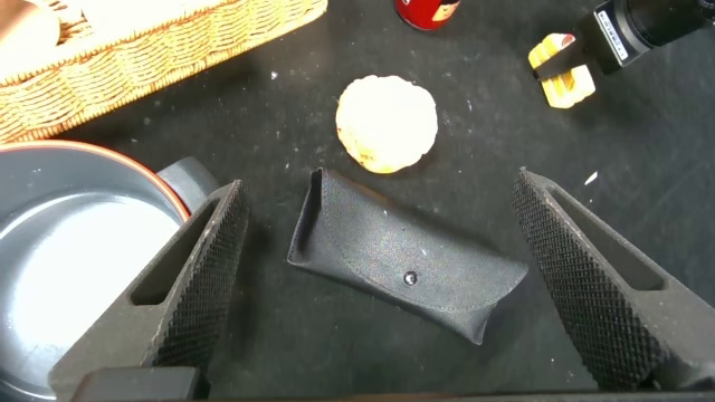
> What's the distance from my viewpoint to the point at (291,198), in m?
Approximately 0.272 metres.
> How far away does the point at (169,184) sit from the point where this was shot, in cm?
Maybe 19.8 centimetres.
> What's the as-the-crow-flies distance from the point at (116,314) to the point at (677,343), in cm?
About 10.3 centimetres, straight-line.
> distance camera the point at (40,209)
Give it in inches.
That's 8.8 inches.
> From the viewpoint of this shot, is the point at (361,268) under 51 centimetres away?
Yes
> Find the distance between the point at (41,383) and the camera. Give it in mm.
Roughly 207 millimetres.
